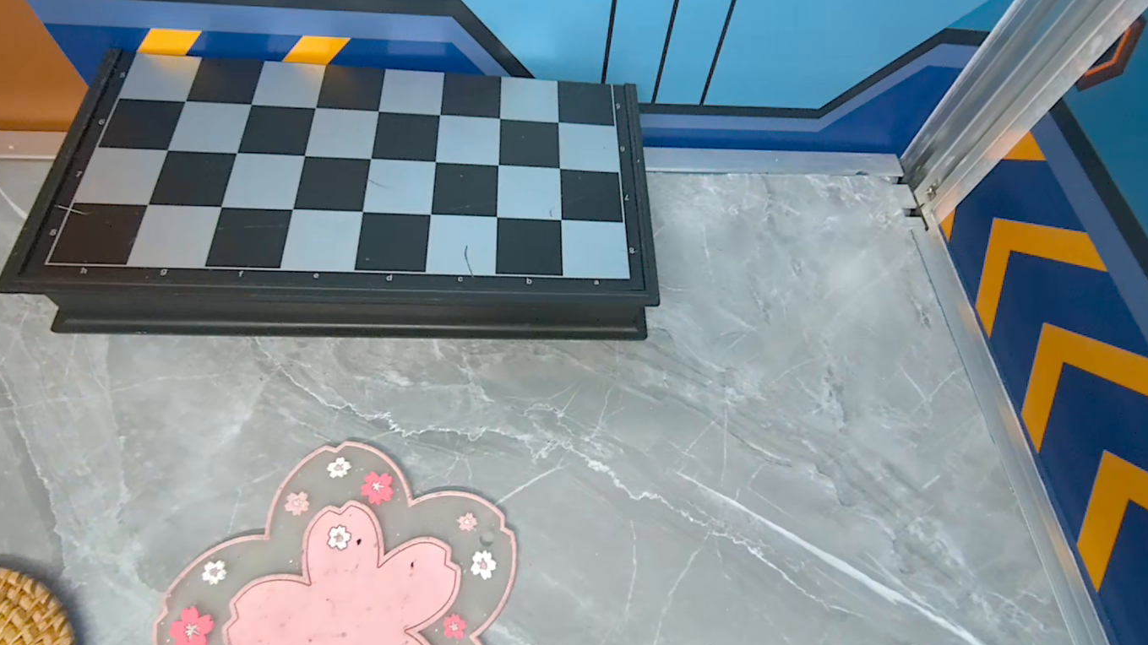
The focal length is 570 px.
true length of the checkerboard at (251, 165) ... 30 centimetres
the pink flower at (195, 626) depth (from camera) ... 25 centimetres
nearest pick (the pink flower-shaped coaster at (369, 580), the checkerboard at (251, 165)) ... the pink flower-shaped coaster
